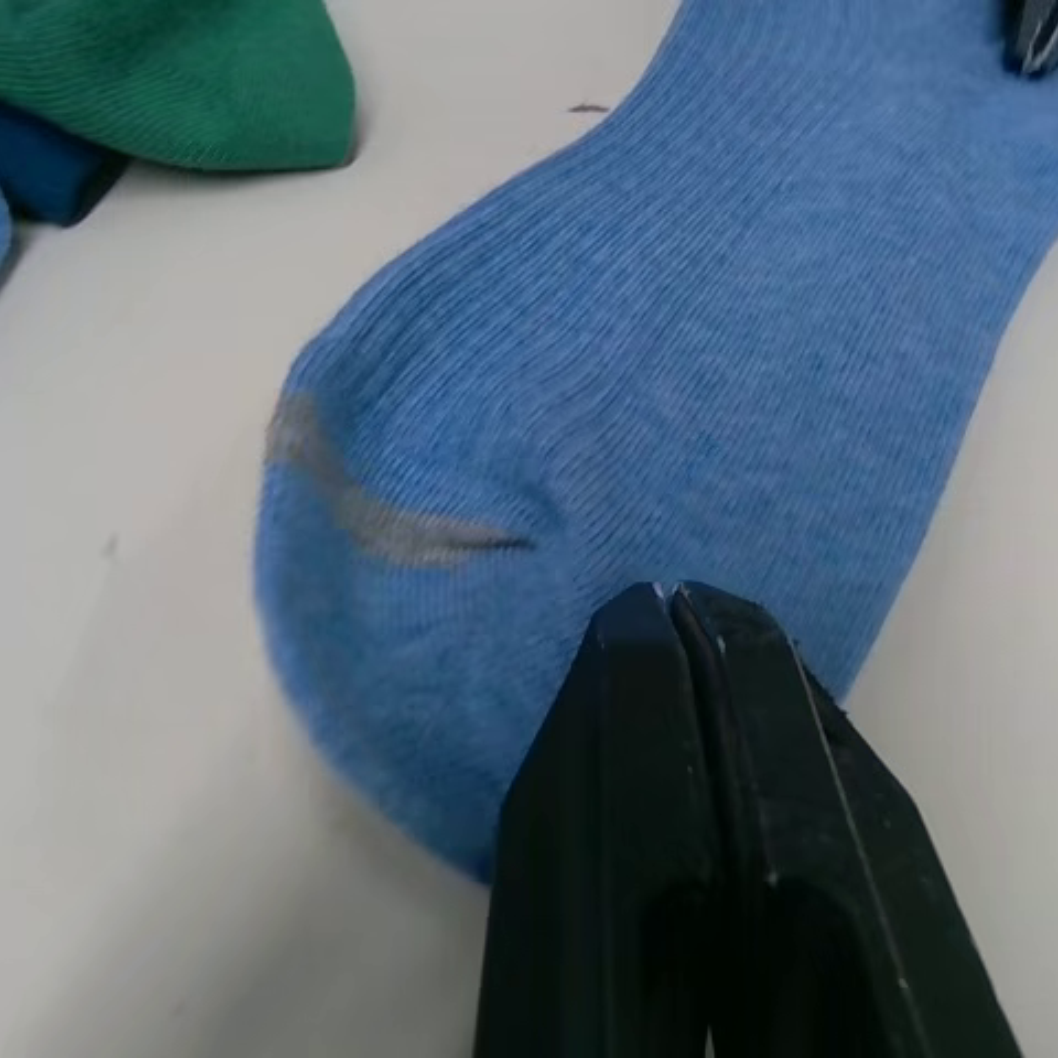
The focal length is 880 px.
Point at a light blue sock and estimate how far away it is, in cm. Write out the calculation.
Position in the image: (691, 353)
Edge pixels: (451, 225), (934, 498)
Size in the image = √((934 − 451)² + (498 − 225)²) = 555 px
Real size ≈ 7.7 cm
Distance from the camera = focal length × real size ÷ size in the image = 880 × 7.7 ÷ 555 = 12.2 cm
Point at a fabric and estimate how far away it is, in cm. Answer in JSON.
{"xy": [177, 82], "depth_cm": 14.1}
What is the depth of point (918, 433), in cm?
11.3
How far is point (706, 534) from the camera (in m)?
0.105
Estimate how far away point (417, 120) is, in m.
0.160
